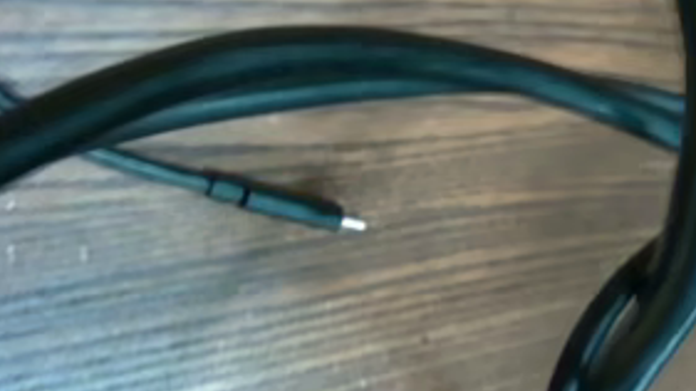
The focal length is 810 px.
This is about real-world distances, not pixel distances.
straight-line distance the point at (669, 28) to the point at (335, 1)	10.9 cm
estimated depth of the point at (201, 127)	18.4 cm
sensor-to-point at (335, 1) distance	18.9 cm
